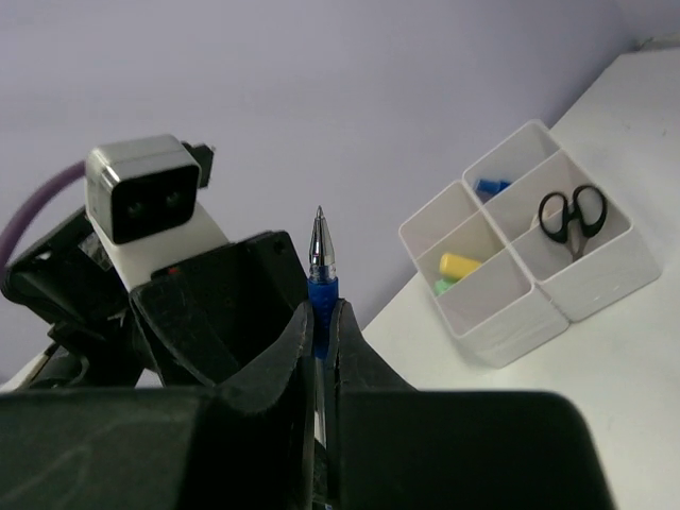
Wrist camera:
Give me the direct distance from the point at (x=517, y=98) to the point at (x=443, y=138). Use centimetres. ~13.2 centimetres
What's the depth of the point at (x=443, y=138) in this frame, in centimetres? The point at (x=443, y=138) sits about 63.6 centimetres away.
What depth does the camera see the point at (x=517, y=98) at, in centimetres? Depth: 63.9 centimetres.
